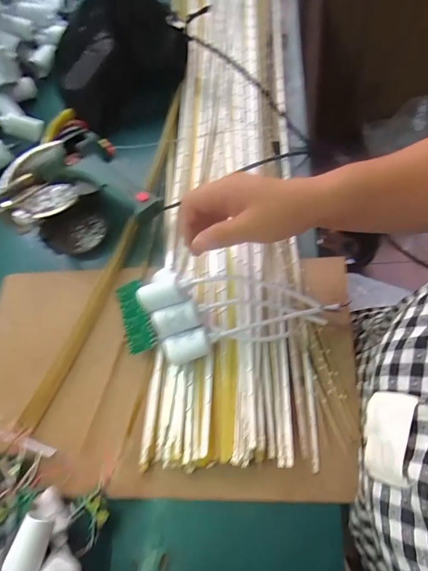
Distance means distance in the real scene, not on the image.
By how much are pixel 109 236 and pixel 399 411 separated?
411 mm

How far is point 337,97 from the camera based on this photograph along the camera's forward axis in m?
1.275

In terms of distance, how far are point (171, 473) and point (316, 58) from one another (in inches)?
46.60

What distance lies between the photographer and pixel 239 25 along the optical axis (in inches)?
22.88

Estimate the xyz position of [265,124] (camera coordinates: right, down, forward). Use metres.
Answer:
(0.071, -0.209, 0.491)

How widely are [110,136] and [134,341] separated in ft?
1.183

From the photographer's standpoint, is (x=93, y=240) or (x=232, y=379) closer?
(x=232, y=379)

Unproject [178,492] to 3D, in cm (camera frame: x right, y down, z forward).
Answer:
(-3.5, 20.9, 33.2)

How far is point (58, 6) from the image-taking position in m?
0.692

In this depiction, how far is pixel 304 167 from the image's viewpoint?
48.3 centimetres

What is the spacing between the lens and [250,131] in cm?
49.8

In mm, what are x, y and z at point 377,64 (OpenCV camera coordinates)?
(535, -704, 1184)

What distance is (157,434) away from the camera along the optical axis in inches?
13.28

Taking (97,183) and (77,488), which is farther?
(97,183)

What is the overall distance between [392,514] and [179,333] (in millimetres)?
242

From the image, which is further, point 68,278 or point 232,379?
point 68,278

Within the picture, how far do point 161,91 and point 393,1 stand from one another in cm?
83.5

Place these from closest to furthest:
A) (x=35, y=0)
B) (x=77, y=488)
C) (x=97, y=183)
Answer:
(x=77, y=488) < (x=97, y=183) < (x=35, y=0)

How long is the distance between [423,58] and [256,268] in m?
1.248

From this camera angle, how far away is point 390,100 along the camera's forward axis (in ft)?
4.380

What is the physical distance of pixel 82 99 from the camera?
559 millimetres

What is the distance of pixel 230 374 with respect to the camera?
1.152 ft

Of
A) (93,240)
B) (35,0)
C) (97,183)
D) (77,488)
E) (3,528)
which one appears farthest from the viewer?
(35,0)
